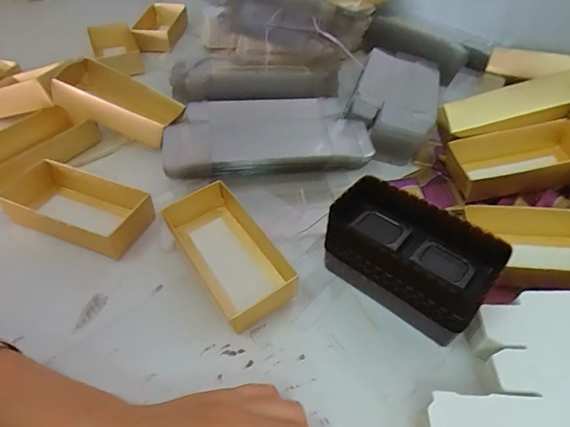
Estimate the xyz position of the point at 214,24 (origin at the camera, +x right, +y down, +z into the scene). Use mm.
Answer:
(-101, -270, 577)

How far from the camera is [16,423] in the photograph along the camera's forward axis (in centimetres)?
20.5

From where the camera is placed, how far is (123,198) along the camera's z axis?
37.0 cm

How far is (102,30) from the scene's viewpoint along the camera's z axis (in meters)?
0.623

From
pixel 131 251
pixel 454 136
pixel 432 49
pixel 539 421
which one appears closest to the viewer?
pixel 539 421

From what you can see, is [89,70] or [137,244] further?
[89,70]

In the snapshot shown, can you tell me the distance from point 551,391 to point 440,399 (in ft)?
0.224

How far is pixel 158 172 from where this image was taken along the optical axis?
1.341 ft

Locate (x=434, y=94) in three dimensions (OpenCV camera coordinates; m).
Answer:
(0.172, -0.138, 0.467)

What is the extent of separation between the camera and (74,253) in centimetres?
34.5

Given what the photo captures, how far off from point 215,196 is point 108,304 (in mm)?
117

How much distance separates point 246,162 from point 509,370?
266mm

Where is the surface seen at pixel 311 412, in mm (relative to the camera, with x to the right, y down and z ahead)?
(17, 126, 256)

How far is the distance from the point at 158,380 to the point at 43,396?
0.069m

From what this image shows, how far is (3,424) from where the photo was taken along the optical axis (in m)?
0.206

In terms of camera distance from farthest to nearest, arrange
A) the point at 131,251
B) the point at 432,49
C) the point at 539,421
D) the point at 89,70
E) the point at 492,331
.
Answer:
the point at 432,49 → the point at 89,70 → the point at 131,251 → the point at 492,331 → the point at 539,421

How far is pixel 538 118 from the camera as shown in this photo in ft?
1.254

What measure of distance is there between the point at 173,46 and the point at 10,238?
366 mm

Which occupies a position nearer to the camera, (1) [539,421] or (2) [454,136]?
(1) [539,421]

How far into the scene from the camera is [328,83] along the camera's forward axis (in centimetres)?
48.5

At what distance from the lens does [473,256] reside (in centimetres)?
27.6

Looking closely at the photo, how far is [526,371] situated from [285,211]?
8.66 inches

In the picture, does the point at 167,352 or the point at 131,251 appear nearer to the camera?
the point at 167,352
